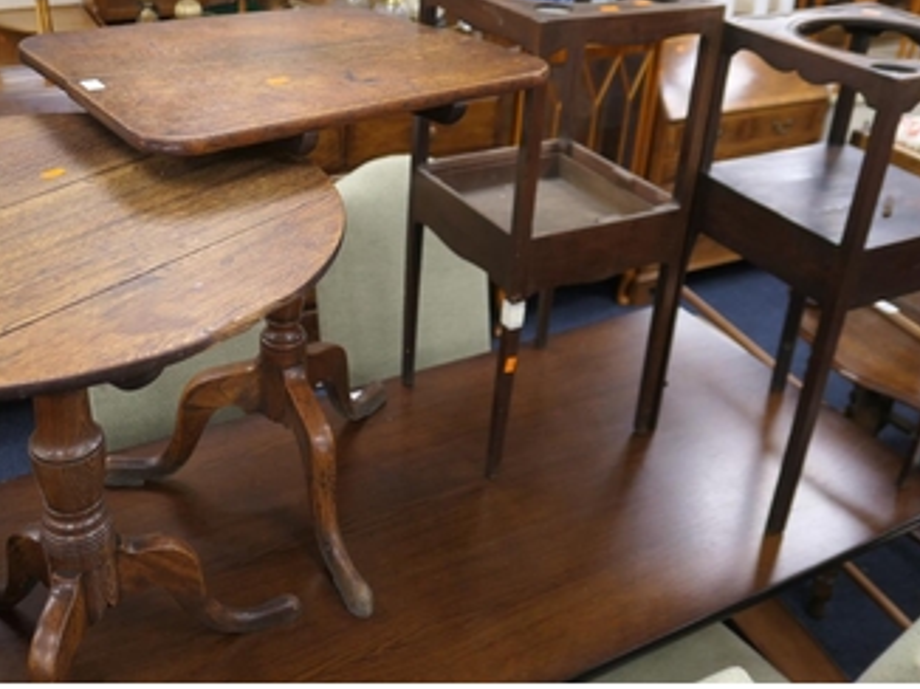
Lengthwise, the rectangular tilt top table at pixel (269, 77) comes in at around 0.7 m.
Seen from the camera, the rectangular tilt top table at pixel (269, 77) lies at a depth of 1.8 m.
